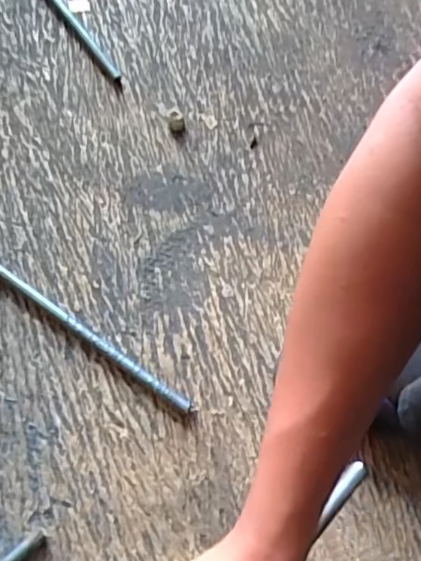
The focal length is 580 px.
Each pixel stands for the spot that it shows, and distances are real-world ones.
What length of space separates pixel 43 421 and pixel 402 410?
0.319 meters

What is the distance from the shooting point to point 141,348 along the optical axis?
556mm

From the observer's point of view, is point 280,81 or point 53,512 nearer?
point 53,512

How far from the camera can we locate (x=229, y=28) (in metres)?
0.684

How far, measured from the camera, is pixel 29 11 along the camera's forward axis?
26.78 inches

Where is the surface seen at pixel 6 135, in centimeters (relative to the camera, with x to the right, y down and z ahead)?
(-22.1, -15.6, 62.6)

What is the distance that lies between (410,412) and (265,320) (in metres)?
0.197

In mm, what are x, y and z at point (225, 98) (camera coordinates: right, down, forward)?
(16, -203, 651)

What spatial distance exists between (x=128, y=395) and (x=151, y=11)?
44.8 centimetres

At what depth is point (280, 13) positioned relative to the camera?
2.273ft

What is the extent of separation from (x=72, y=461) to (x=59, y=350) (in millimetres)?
105

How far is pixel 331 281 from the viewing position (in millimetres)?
272

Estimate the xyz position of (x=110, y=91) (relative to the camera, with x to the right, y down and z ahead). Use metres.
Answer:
(-0.111, -0.210, 0.647)

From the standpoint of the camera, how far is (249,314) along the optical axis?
0.574m

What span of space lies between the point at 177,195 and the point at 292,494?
15.26 inches

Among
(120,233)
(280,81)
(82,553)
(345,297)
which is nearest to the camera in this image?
(345,297)

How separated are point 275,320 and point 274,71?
11.53 inches

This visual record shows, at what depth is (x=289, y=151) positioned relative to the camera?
63.4 centimetres

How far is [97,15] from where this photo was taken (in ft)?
2.237

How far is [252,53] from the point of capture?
0.671m

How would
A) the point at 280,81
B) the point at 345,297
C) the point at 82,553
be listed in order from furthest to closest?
1. the point at 280,81
2. the point at 82,553
3. the point at 345,297

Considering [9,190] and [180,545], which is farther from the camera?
[9,190]

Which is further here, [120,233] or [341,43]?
[341,43]
